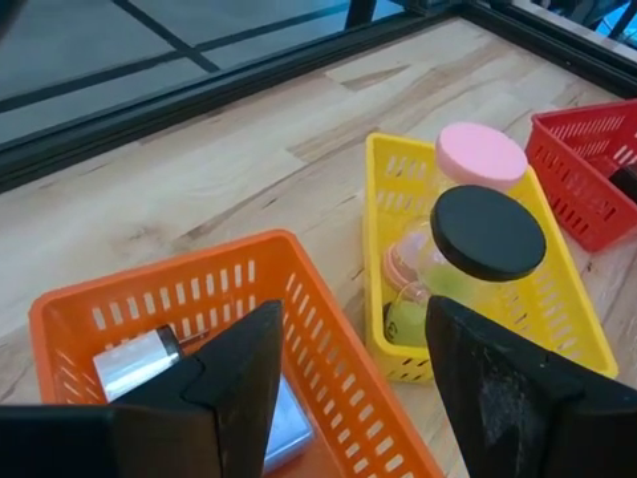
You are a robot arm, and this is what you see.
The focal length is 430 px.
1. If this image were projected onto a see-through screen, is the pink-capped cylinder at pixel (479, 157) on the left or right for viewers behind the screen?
Left
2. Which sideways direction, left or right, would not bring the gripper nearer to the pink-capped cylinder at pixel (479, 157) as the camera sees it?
Left
